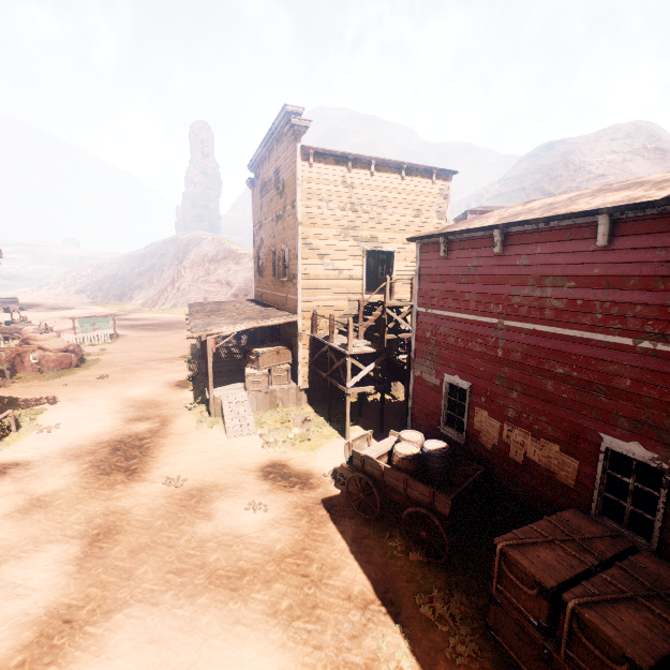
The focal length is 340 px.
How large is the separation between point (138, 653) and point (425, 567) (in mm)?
5344

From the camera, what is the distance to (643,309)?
5391mm

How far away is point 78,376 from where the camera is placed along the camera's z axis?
65.4 ft

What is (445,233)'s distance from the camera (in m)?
8.92

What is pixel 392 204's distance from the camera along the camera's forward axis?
53.0 ft

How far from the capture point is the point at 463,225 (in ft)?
29.2

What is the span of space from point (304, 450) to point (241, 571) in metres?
5.01

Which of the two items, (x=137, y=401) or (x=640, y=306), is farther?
(x=137, y=401)

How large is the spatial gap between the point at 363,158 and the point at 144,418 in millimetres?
14593

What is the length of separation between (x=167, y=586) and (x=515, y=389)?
26.9ft

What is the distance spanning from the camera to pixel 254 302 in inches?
874

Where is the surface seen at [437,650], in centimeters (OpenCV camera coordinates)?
(168, 516, 566)

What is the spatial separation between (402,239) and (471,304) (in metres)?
8.96

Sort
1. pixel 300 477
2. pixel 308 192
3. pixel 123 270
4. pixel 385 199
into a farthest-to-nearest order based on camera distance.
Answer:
1. pixel 123 270
2. pixel 385 199
3. pixel 308 192
4. pixel 300 477

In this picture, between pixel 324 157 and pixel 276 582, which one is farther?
pixel 324 157

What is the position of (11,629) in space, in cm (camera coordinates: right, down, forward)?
(-555, 504, 586)

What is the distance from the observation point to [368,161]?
1527cm

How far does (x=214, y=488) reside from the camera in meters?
9.79

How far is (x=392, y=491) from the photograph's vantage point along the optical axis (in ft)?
26.7

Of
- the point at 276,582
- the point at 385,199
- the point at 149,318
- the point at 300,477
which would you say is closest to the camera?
the point at 276,582

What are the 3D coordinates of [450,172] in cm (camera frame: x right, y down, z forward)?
(568, -802, 1686)

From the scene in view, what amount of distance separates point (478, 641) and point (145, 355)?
25.7 m

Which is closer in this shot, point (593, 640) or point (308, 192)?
point (593, 640)
